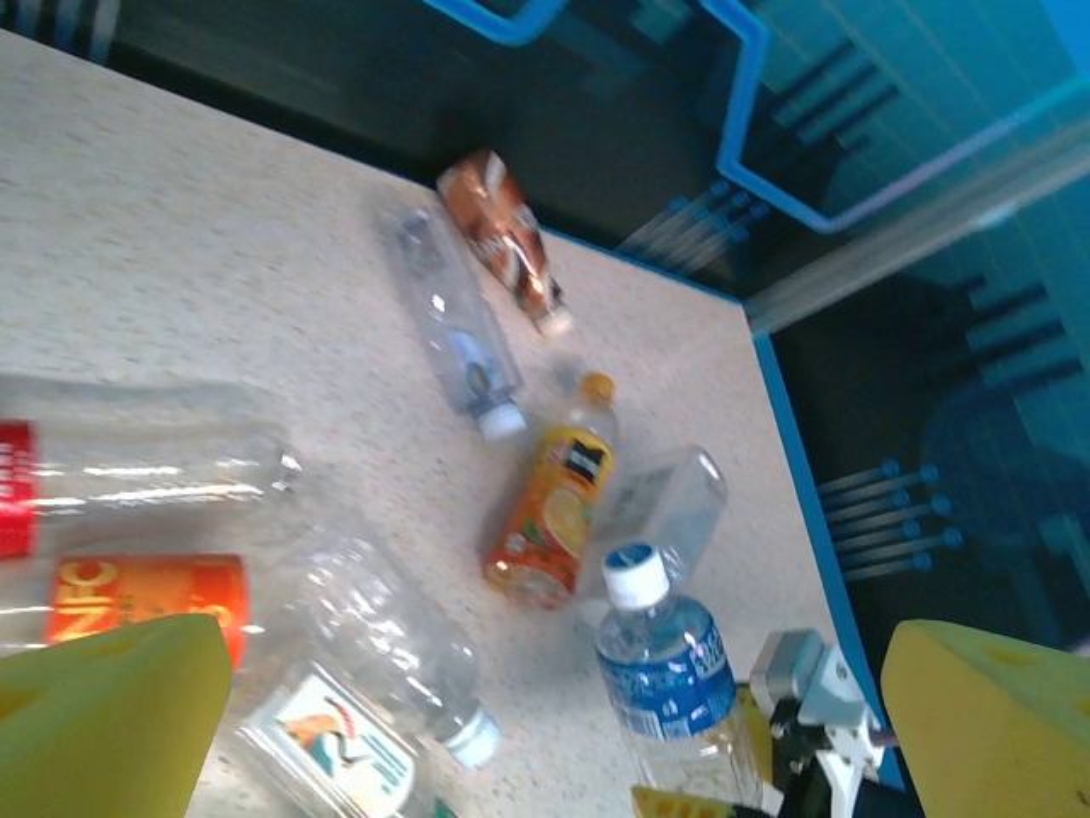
Ignore everything else; how wide is the white ribbed cap at pixel column 634, row 570? Don't use digits. Answer: Twenty-nine millimetres
How far back from the lens is the blue-labelled bottle at pixel column 665, row 663? Don't use digits. Answer: Three hundred fourteen millimetres
Give an estimate of the distance between the white ribbed cap at pixel column 634, row 570 and the blue-labelled bottle at pixel column 665, row 663. Don't use digits. Answer: Forty-six millimetres
camera to the white ribbed cap at pixel column 634, row 570 distance pls
Don't use digits. Answer: Three hundred twenty-two millimetres
